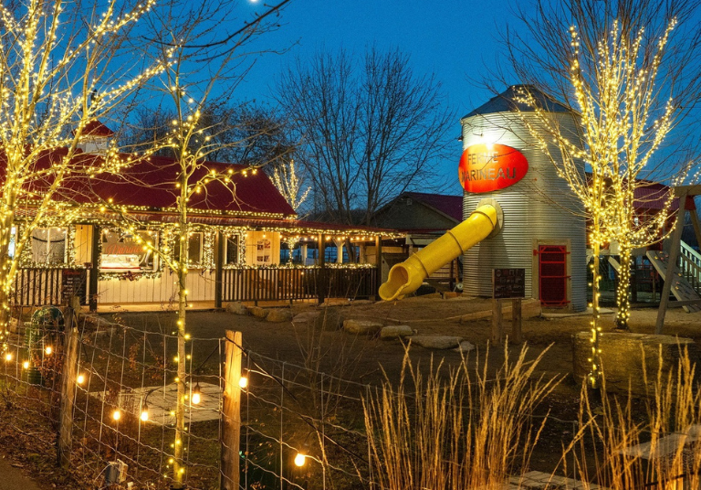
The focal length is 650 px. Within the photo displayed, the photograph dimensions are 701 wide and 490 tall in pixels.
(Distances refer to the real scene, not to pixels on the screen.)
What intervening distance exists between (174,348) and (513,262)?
1191 cm

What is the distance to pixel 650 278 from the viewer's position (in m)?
26.2

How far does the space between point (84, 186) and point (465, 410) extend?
1371 cm

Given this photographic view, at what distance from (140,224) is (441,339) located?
758cm

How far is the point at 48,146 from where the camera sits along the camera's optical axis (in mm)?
7922

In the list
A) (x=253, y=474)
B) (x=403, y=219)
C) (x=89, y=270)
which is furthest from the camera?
(x=403, y=219)

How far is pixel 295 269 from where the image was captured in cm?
2077

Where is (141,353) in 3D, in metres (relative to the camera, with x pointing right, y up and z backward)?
(-3.34, -1.73, -10.41)

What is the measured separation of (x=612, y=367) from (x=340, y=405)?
132 inches

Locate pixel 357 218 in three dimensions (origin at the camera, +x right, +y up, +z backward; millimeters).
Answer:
(391, 1484, -37094)

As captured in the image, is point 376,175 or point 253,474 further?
point 376,175

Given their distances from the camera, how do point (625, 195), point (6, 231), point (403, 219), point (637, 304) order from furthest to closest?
point (403, 219), point (637, 304), point (625, 195), point (6, 231)

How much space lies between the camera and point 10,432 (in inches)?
242

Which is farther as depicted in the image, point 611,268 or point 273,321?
point 611,268

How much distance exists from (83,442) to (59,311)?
346 centimetres

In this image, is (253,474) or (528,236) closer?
(253,474)

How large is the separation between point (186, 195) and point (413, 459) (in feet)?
9.38

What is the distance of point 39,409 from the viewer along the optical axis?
680 cm

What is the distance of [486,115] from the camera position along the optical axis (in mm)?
20359

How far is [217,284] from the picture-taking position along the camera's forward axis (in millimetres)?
18891

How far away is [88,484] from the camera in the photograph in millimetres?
4934

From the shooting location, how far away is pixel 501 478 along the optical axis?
3.57m

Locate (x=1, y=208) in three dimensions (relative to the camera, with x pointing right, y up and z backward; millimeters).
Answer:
(-4158, 429, -7742)
